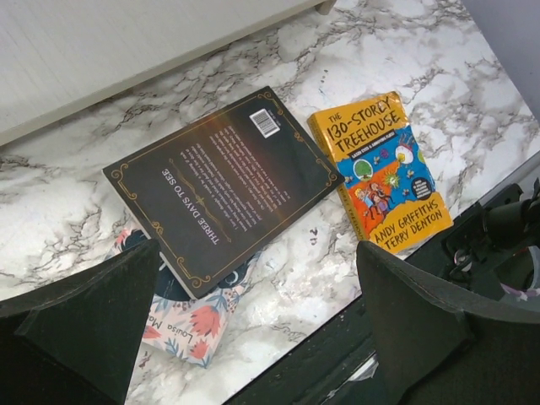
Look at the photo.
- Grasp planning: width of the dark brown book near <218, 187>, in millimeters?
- 143 millimeters
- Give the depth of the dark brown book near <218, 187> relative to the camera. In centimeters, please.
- 33 centimeters
